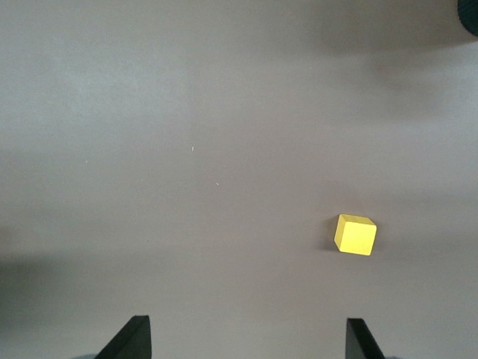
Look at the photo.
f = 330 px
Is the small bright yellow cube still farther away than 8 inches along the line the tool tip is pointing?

Yes.

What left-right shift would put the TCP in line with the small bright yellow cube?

5.4 inches to the right.

